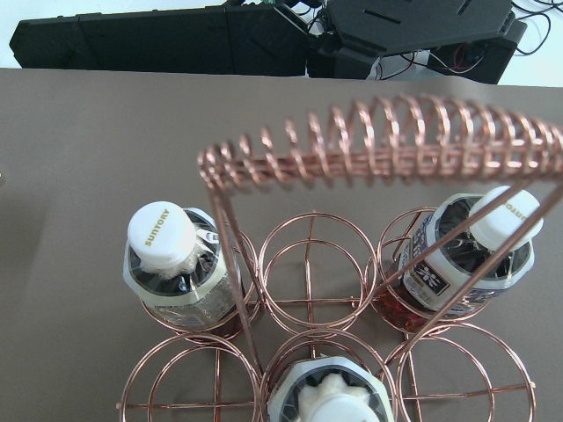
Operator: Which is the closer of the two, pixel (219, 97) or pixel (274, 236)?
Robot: pixel (274, 236)
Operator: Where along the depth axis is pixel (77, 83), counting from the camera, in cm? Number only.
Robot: 52.7
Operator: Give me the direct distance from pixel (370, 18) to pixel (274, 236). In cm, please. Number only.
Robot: 32.7
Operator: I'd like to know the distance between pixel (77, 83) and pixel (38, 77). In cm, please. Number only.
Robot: 5.7
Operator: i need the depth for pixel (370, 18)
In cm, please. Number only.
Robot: 54.0
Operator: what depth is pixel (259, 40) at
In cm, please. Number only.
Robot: 57.5
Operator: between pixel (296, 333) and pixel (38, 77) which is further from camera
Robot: pixel (38, 77)
